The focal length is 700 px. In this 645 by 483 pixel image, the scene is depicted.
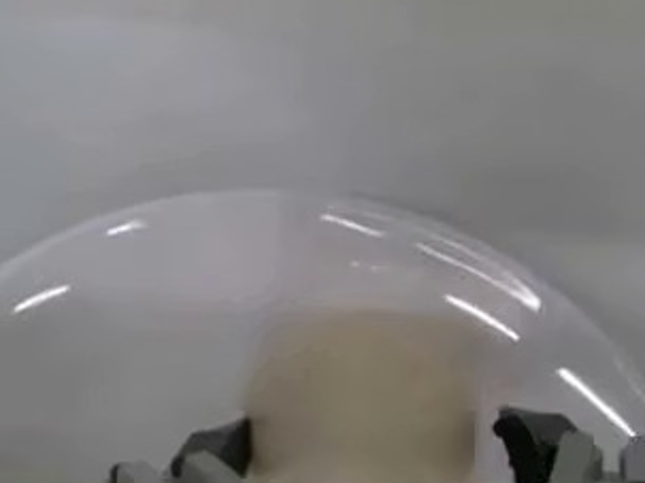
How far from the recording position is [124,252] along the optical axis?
246 mm

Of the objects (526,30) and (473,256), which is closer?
(473,256)

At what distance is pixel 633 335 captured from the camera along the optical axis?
0.850ft

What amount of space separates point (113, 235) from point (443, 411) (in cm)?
12.9

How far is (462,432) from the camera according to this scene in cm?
24.0

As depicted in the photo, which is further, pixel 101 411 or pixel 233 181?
pixel 233 181

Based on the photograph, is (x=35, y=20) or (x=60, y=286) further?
(x=35, y=20)

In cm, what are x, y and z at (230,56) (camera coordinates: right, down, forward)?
(-3.5, -7.2, 27.7)

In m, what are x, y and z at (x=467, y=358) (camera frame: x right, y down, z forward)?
(0.051, 0.041, 0.245)

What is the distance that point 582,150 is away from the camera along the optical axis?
0.900 feet

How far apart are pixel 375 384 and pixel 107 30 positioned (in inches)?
6.69

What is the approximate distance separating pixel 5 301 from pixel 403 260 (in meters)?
0.137

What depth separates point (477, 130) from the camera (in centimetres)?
27.4

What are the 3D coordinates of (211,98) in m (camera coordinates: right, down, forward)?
(-0.042, -0.054, 0.274)

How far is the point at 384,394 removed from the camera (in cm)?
23.8

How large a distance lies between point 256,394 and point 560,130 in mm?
155

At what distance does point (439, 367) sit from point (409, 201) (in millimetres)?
64

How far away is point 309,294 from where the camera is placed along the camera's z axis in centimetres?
24.9

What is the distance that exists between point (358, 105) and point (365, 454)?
13.1 centimetres

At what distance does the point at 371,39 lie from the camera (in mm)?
281

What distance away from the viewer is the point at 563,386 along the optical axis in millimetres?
243
